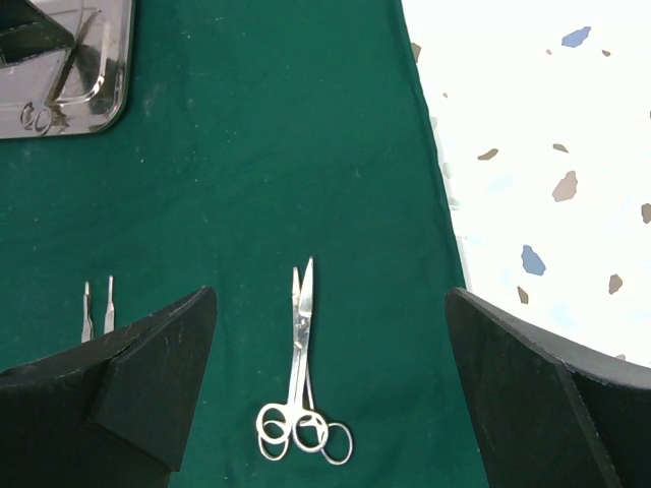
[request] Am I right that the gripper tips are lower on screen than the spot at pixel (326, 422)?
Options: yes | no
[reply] no
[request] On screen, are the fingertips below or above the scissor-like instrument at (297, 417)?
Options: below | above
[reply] above
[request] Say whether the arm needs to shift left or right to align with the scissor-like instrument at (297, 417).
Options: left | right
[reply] left
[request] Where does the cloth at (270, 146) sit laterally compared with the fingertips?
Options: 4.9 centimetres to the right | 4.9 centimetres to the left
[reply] 4.9 centimetres to the left
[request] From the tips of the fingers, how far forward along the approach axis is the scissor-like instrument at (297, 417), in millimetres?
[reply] 9 millimetres.
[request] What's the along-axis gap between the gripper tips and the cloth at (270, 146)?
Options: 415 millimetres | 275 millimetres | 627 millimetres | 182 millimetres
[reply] 182 millimetres
